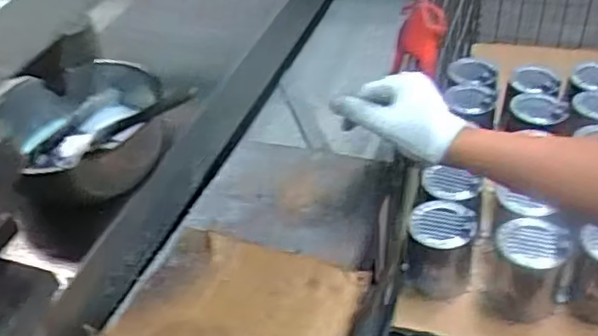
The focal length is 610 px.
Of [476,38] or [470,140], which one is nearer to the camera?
[470,140]

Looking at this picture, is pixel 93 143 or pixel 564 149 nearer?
pixel 564 149

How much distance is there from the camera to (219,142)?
0.807 meters

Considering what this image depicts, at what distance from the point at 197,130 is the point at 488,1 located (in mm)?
866

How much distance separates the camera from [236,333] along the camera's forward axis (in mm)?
544

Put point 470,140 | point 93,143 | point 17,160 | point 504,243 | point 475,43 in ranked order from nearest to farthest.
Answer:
point 17,160, point 470,140, point 93,143, point 504,243, point 475,43

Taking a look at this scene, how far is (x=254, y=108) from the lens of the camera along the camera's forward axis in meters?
0.869

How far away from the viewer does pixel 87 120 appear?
68.6cm

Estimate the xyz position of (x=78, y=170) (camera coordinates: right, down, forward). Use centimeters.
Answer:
(-20.7, 0.3, 57.3)

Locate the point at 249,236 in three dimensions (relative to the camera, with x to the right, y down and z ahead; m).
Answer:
(-0.052, 0.072, 0.643)

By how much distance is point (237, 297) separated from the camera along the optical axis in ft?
1.894

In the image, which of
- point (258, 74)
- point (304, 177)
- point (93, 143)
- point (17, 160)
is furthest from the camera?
point (258, 74)

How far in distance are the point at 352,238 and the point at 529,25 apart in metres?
0.979

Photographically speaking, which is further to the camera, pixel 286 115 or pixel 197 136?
pixel 286 115

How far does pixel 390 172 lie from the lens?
67.7 cm

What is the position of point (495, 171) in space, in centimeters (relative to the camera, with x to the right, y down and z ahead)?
(18.7, 0.4, 58.2)

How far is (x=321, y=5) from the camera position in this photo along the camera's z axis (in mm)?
1016

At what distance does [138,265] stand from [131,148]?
142 millimetres

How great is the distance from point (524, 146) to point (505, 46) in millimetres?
902

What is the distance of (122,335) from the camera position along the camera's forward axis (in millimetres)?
563

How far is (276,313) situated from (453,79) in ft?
2.004

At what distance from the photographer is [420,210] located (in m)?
0.820

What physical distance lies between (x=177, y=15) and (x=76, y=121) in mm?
297
